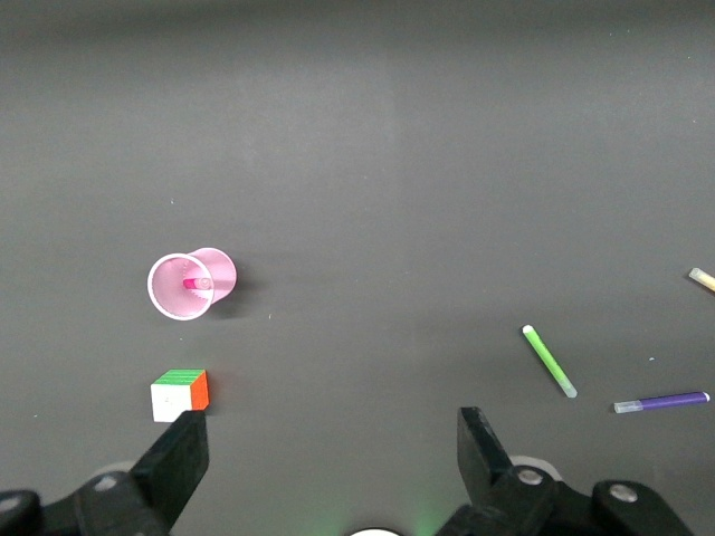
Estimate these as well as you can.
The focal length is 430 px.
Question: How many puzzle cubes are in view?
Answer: There is one puzzle cube in view.

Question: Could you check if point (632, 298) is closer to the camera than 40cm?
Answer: No

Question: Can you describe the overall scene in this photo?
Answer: A plain grey surface holds a pink cup lying on its side with a pink marker inside, and a puzzle cube sits below it. More markers are scattered on the right side. Two black gripper arms reach in from the bottom edge.

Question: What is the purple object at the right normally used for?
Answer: Drawing or colouring.

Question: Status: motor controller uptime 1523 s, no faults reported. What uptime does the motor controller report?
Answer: The motor controller reports an uptime of 1523 s.

